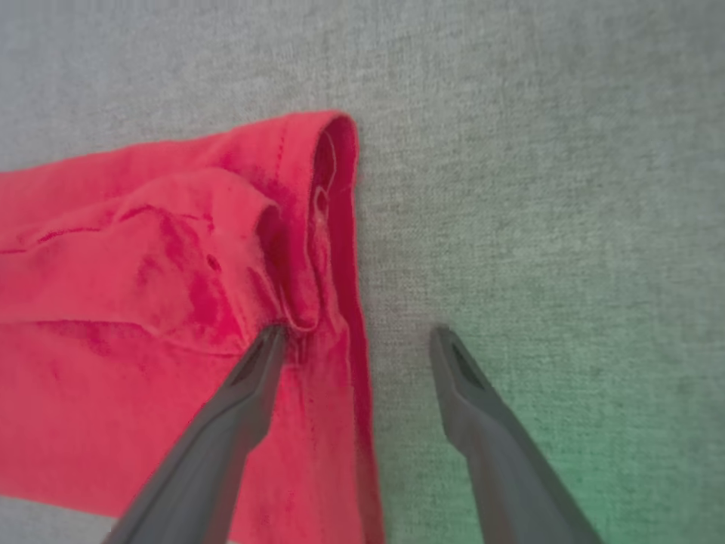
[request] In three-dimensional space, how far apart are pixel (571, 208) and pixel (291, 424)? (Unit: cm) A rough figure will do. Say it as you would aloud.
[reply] Ten centimetres
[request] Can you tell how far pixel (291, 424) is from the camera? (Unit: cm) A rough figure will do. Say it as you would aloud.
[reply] Eleven centimetres
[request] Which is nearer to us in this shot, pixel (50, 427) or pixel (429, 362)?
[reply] Pixel (429, 362)
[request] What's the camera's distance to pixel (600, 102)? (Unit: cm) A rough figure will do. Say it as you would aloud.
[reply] Nine centimetres
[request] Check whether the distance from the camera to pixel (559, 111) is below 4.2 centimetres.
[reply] Nope
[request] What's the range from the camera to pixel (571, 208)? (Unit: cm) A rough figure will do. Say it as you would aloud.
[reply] Ten centimetres
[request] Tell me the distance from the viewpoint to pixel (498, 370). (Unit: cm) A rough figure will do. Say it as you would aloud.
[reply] Ten centimetres
